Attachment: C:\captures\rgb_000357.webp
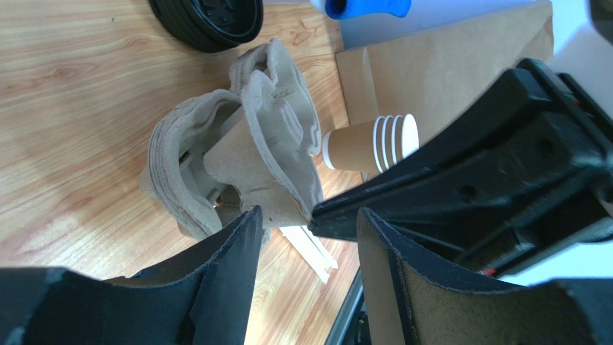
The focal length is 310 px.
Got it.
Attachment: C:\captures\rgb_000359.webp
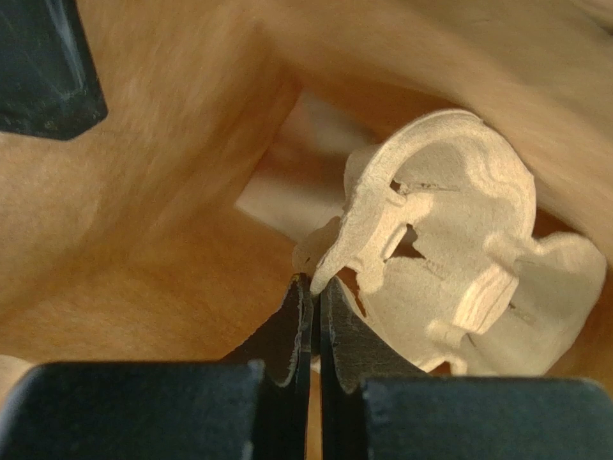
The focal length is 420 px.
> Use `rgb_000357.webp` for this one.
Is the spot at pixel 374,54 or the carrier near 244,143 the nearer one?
the carrier near 244,143
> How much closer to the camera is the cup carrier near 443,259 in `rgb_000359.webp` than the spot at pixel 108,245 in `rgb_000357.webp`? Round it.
2 inches
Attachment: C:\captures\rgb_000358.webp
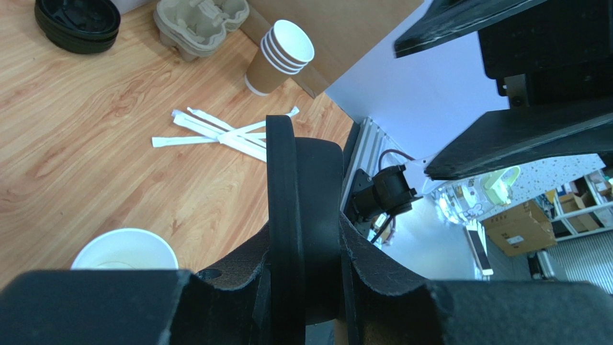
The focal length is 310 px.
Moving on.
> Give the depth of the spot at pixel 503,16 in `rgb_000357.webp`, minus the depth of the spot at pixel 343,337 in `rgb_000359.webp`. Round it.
13 inches
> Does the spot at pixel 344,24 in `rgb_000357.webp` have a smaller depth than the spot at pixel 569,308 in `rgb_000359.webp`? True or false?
false
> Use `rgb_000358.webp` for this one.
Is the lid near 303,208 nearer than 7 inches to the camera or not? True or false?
true
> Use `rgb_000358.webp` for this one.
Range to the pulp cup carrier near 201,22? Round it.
22 inches
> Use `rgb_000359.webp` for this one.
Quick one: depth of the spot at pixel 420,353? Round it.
7 inches
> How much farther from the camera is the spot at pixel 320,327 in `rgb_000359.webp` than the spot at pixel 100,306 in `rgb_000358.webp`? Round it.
3 inches
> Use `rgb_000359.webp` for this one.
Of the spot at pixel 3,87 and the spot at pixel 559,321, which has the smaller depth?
the spot at pixel 3,87
